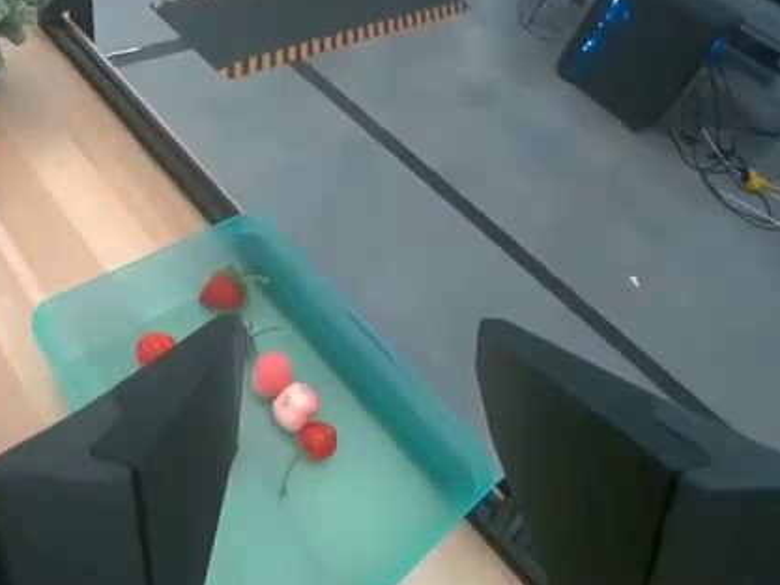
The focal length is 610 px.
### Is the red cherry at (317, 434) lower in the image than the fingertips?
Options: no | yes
yes

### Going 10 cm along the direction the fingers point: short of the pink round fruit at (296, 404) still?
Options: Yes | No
Yes

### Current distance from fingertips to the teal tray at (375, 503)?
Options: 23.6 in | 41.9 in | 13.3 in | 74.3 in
13.3 in

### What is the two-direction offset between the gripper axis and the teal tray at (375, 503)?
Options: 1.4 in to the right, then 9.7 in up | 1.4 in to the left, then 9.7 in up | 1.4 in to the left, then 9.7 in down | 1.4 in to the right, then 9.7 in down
1.4 in to the right, then 9.7 in down

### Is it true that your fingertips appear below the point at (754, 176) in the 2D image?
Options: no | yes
yes

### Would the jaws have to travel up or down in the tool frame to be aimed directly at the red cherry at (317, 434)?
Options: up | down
down

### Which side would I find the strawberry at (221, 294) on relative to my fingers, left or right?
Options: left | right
left

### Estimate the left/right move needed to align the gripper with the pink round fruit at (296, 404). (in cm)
1.7 cm to the left

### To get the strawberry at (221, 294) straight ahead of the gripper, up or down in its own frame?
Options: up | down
down

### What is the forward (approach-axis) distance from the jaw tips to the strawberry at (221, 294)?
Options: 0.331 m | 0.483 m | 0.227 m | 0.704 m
0.331 m

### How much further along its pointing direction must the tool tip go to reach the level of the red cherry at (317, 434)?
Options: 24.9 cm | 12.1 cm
24.9 cm

